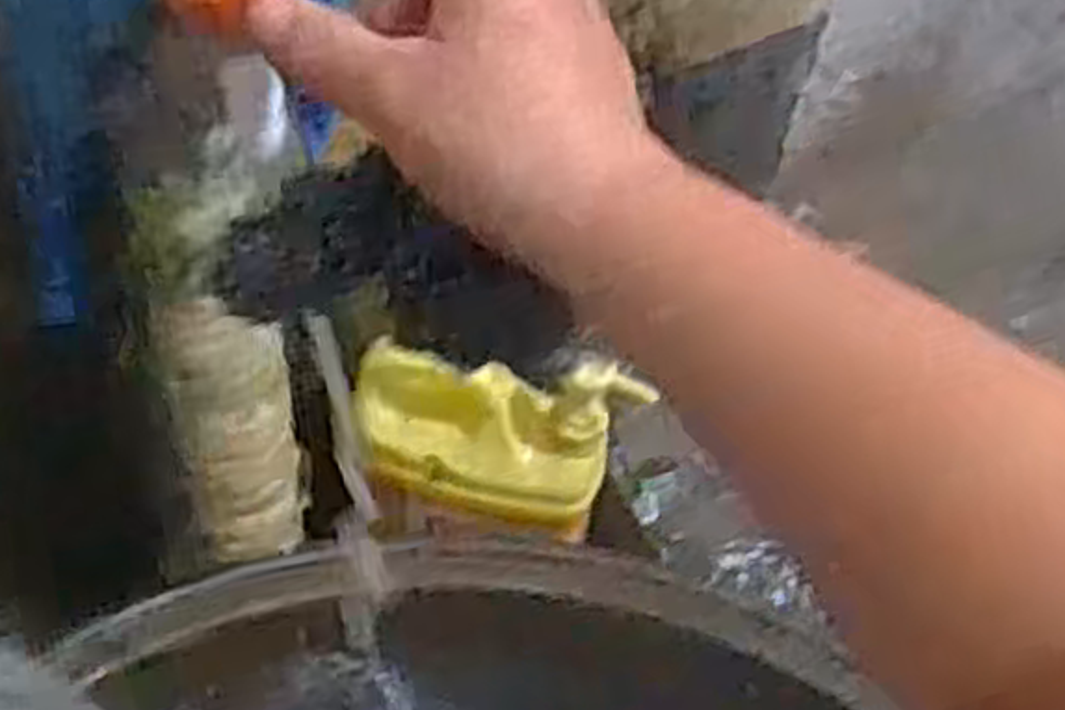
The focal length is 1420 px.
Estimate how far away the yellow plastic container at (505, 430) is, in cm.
78.9
